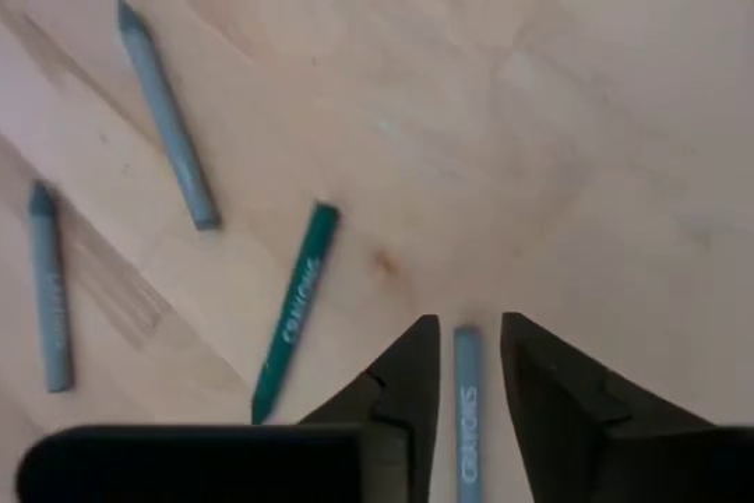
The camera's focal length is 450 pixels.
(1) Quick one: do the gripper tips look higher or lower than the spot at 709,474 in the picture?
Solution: The gripper tips are higher in the picture.
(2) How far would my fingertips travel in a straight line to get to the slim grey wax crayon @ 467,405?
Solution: The gap is 5.2 cm.
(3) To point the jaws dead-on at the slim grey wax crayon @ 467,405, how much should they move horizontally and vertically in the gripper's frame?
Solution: It's 0.3 cm to the right and 4.4 cm down.
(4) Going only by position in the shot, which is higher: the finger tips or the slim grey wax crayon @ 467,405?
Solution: In the shot, the finger tips appear higher than the slim grey wax crayon @ 467,405.
